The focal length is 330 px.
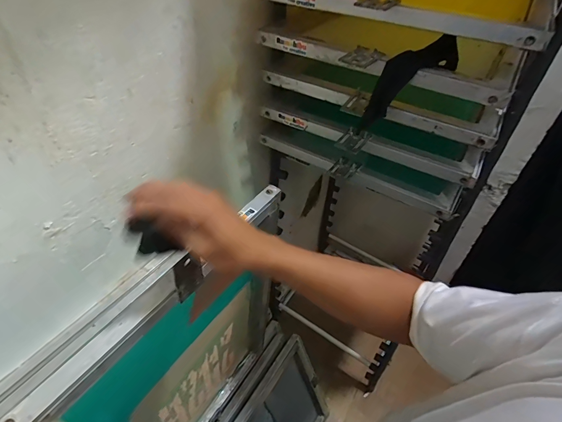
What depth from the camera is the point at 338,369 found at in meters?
1.439

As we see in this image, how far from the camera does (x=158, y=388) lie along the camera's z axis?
57.9 cm

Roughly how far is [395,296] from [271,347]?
0.716m

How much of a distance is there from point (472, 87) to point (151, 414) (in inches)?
29.91

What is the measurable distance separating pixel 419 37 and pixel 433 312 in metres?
0.429

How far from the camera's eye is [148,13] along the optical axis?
505 mm

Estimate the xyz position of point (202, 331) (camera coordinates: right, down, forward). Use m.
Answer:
(-0.150, 0.229, 0.627)

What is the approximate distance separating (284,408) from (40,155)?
1160 millimetres

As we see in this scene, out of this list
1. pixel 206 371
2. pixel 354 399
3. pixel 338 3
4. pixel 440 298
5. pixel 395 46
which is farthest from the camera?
pixel 354 399

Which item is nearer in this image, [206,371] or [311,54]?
[311,54]

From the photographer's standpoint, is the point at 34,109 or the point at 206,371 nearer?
the point at 34,109

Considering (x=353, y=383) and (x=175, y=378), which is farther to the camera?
(x=353, y=383)

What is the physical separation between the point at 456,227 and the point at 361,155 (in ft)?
1.052

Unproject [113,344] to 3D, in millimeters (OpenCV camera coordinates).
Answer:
(-194, 154, 379)

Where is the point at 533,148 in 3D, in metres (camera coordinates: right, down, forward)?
(0.898, -0.223, 1.166)

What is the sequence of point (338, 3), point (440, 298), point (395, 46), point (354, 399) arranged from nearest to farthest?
point (440, 298) < point (338, 3) < point (395, 46) < point (354, 399)

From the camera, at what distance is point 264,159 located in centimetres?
94.6

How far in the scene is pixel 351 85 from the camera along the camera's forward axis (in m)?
0.632

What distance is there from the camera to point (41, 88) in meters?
0.416

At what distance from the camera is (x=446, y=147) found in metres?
0.602

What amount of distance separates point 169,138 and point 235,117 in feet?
0.625

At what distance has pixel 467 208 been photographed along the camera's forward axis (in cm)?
74.1

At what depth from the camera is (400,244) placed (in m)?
1.606
